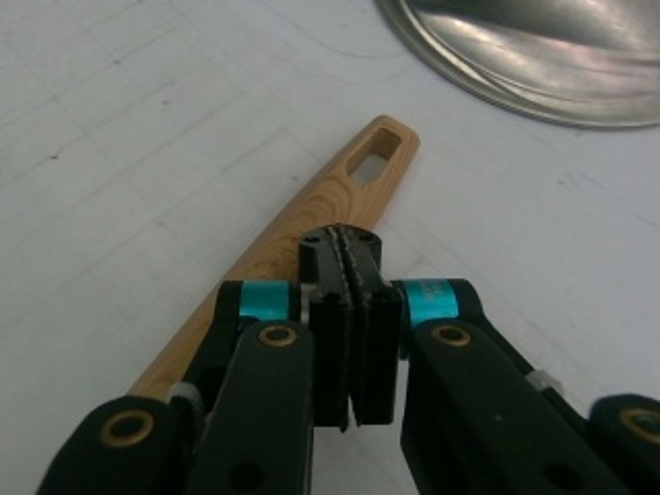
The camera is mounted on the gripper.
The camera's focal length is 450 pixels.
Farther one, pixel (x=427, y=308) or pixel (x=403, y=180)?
pixel (x=403, y=180)
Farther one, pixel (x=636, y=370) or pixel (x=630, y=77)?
pixel (x=630, y=77)
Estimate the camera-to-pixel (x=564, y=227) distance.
about 13.7 centimetres
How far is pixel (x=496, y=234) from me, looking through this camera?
about 13.4 centimetres
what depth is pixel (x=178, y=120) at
about 13.9 centimetres
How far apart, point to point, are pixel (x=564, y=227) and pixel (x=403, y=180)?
about 4.8 centimetres
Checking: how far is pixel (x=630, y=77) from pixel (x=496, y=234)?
about 7.7 centimetres
